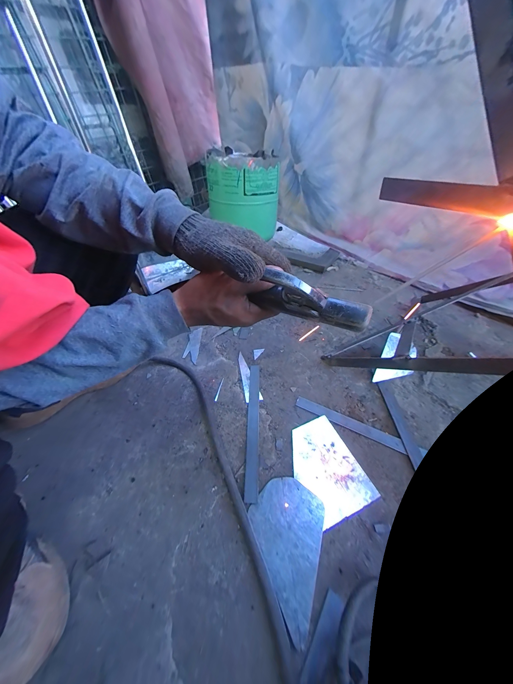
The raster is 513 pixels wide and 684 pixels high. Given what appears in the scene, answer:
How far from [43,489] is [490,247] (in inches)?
48.39

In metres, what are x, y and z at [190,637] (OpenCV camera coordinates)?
(-0.082, 0.366, 0.279)

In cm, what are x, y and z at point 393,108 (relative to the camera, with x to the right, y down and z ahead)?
(42.9, -72.9, 70.4)

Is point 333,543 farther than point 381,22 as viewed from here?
No

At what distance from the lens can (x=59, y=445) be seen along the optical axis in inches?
18.36

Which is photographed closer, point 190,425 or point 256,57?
point 190,425

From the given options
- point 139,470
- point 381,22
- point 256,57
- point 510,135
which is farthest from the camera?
point 256,57

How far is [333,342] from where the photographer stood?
629 millimetres

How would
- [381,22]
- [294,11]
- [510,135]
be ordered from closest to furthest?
[510,135] < [381,22] < [294,11]

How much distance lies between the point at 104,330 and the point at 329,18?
44.46 inches

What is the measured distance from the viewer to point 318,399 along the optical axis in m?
0.51

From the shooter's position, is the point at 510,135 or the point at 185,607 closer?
the point at 510,135

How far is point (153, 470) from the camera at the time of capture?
42.0 cm

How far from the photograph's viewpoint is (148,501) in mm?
382

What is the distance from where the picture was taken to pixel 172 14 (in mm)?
803

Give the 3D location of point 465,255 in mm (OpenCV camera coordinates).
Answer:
(651, -270, 702)

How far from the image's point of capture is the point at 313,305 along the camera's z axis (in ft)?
0.74

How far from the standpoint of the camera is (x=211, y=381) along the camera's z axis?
1.806ft

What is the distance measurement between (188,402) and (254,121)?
1187mm

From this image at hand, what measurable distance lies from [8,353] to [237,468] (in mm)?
365

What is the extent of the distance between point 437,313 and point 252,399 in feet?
2.05

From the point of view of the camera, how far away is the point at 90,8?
2.249 ft

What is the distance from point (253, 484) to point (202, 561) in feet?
0.40
